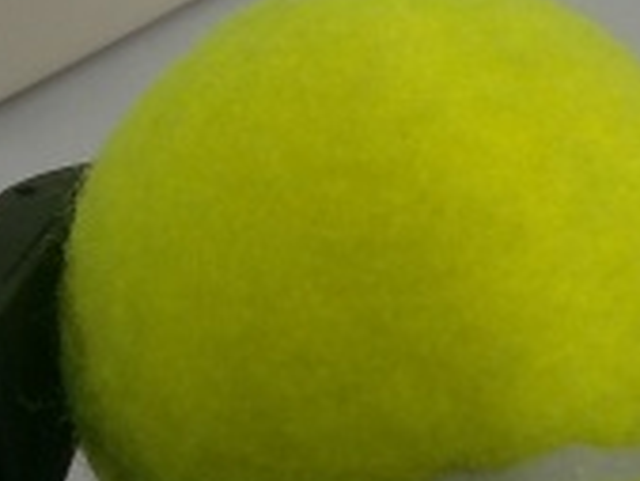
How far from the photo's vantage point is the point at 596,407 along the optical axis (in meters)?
0.066

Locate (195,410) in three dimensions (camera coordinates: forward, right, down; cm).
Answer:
(6.9, -1.0, 1.4)

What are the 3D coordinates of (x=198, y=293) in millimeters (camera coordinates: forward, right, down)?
(70, -10, 4)

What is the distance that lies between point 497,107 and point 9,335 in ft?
0.157

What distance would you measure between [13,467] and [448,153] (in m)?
0.048

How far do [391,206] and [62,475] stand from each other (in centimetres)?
4.7

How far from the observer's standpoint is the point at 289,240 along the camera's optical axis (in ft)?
0.224

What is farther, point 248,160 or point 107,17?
point 107,17

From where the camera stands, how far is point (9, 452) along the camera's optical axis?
75 millimetres

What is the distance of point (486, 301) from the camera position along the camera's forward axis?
66mm

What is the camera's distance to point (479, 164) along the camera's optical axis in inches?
2.67

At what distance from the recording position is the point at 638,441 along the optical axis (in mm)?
68

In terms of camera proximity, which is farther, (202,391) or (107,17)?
(107,17)

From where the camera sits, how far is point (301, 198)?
0.069 metres

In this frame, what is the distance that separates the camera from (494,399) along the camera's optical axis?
0.212 feet

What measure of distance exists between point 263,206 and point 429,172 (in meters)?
0.014

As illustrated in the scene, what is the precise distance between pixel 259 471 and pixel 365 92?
0.033 m

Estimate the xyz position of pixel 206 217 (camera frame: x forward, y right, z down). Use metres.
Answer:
(0.071, -0.010, -0.002)

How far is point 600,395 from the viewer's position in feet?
0.217
